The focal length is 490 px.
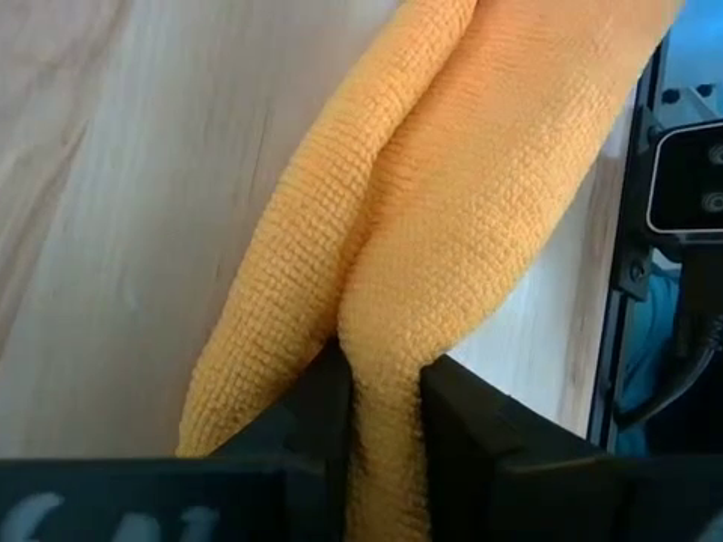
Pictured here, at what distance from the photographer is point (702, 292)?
0.733 ft

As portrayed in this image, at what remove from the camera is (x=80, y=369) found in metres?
0.087

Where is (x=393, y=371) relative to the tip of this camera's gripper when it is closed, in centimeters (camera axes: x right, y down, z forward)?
(0.3, -0.3, -2.4)

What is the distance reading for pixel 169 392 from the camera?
0.097 metres

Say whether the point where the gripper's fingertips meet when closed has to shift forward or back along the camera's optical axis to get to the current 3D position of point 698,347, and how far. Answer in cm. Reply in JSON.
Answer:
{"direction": "forward", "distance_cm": 11.1}

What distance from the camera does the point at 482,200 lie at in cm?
9.6

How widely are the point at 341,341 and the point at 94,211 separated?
0.173 feet

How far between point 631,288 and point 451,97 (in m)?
0.176

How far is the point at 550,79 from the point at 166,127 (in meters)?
0.082

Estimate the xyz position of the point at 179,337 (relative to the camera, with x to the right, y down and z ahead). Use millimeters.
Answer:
(-38, 14, 98)

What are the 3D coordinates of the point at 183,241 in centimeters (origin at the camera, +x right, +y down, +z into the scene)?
(-3.7, -0.6, 9.9)

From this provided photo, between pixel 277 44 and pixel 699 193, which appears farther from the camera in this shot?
pixel 699 193

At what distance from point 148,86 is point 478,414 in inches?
3.36

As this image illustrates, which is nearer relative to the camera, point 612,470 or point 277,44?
point 612,470

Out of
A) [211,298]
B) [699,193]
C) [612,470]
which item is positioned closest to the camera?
[612,470]

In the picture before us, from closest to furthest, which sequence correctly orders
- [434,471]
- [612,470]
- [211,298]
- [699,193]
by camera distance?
[612,470] < [434,471] < [211,298] < [699,193]

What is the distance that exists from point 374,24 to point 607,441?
205mm

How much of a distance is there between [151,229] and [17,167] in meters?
0.025

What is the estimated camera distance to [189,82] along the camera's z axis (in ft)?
0.326

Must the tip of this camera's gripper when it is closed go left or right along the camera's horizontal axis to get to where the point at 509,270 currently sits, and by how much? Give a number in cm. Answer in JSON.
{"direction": "right", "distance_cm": 2.6}

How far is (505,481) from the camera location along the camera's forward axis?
0.183 feet

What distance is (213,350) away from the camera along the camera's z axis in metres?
0.091

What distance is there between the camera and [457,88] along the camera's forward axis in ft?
0.360

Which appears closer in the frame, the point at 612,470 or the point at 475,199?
the point at 612,470

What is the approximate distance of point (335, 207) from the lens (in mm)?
95

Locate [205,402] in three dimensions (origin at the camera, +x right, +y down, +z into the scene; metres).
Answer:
(-0.029, 0.025, 0.089)

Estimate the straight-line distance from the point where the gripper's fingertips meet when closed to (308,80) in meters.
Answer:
0.068
